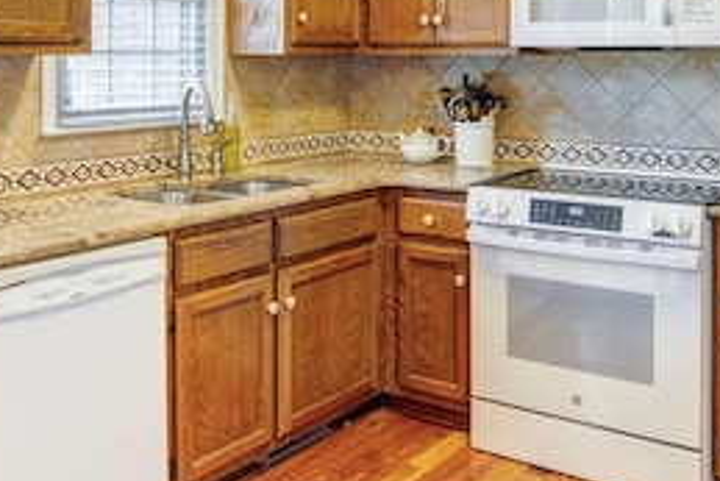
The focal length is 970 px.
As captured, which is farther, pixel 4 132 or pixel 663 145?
pixel 663 145

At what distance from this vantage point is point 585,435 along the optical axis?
3.17m

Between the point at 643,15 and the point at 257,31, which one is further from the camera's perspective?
the point at 257,31

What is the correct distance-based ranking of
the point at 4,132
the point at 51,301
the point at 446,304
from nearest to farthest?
the point at 51,301 → the point at 4,132 → the point at 446,304

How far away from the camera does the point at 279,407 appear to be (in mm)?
3231

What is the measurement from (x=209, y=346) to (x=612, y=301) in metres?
1.24

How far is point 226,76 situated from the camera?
376cm

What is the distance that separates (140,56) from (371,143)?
1.25 m

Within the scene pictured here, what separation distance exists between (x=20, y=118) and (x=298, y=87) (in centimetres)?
137

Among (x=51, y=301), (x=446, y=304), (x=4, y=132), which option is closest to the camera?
(x=51, y=301)

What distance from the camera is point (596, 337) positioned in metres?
3.11

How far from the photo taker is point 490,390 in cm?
337

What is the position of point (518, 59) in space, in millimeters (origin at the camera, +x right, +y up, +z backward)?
(637, 731, -3866)

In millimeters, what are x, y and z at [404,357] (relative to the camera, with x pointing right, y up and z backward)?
(163, -422, -3641)

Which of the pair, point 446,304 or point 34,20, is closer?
point 34,20

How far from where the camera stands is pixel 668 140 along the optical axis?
355 cm

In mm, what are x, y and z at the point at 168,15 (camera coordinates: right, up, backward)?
(-713, 839, -3552)

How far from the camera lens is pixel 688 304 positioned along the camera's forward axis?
9.51ft

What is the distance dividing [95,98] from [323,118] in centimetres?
120

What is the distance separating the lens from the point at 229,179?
11.8ft

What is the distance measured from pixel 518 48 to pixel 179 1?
127 cm

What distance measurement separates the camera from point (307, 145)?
417 centimetres

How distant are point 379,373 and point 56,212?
4.61 ft
